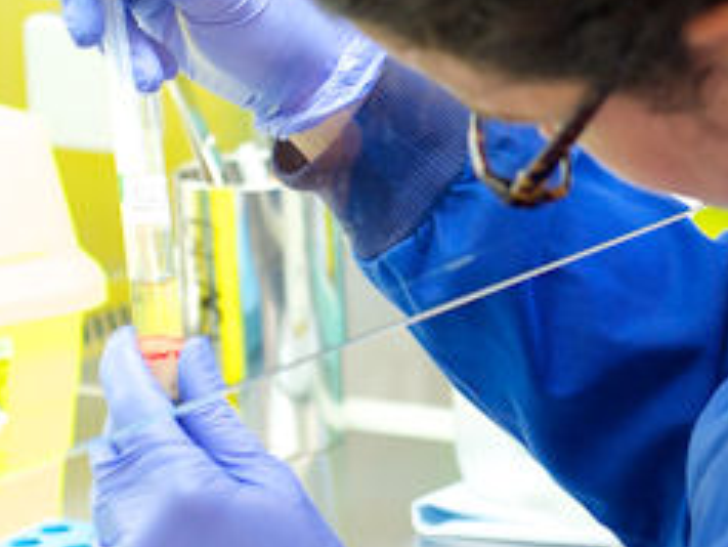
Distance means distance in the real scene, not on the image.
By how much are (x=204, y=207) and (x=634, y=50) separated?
591 mm

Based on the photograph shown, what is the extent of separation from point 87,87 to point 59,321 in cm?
28

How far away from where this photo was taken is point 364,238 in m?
1.35

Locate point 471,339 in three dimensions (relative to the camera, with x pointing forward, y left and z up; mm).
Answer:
(1338, -66, -40)

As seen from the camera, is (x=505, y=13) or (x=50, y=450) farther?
(x=50, y=450)

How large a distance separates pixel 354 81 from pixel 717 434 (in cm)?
38

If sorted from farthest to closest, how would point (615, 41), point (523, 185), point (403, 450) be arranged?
point (403, 450), point (523, 185), point (615, 41)

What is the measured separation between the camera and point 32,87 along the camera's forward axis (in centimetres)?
180

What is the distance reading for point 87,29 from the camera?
128 centimetres

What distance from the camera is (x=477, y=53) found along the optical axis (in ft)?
2.92

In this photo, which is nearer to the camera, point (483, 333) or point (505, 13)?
point (505, 13)

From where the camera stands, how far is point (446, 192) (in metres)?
1.31

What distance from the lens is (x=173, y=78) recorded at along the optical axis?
1.32 meters

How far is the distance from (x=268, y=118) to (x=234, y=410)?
0.21 metres

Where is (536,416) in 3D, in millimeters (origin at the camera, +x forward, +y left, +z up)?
(1354, -106, -88)

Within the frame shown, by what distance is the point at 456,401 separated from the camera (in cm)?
154

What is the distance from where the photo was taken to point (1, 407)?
1386 millimetres

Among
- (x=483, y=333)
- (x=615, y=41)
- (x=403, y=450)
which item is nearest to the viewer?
(x=615, y=41)

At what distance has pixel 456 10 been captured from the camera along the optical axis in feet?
2.84

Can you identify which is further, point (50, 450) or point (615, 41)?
point (50, 450)

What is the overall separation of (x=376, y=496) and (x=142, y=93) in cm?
40

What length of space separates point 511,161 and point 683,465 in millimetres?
323

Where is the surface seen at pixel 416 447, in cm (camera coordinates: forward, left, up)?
(158, -4, -12)
